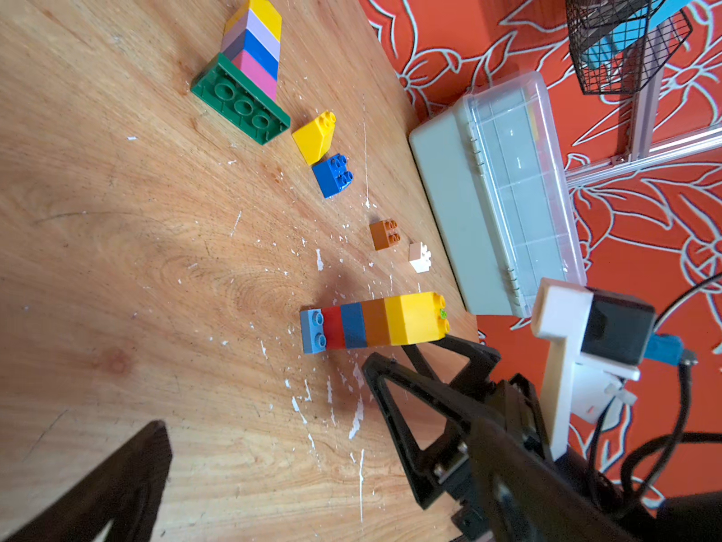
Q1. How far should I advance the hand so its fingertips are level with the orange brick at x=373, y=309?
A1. 12.2 centimeters

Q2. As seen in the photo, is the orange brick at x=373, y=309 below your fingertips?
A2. no

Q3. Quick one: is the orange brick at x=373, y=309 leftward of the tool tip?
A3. no

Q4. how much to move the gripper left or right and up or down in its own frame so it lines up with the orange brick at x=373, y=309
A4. right: 4.2 centimeters, then down: 4.1 centimeters

